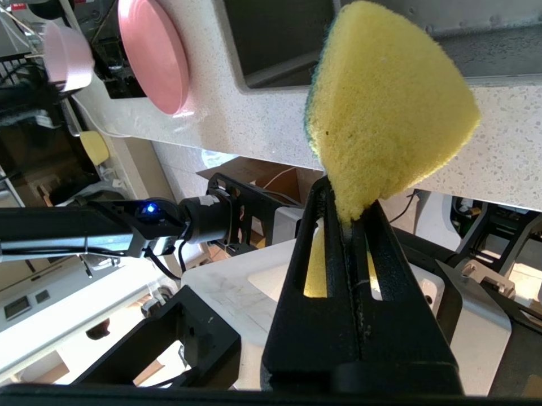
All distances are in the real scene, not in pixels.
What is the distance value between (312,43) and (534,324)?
1.623 feet

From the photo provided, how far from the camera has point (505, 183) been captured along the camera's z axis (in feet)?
0.909

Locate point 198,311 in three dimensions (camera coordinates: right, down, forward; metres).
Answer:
(-0.063, 0.095, 0.325)

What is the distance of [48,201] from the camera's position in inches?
52.79

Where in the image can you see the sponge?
(390,101)

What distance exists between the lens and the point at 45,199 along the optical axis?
1.349 m

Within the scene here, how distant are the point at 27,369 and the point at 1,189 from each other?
112.98 inches

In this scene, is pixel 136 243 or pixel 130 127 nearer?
pixel 136 243

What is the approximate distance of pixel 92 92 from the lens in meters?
1.105

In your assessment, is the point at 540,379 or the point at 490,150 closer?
the point at 490,150

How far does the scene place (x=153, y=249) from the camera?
590 millimetres

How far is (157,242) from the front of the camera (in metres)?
0.589

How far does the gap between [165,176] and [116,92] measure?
301.5cm

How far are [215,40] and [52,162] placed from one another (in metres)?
1.064

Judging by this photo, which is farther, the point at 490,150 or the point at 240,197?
the point at 240,197

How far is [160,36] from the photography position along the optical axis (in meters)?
0.600

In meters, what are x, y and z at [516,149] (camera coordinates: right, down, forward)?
(0.186, -0.041, 0.260)

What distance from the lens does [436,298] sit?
407 millimetres
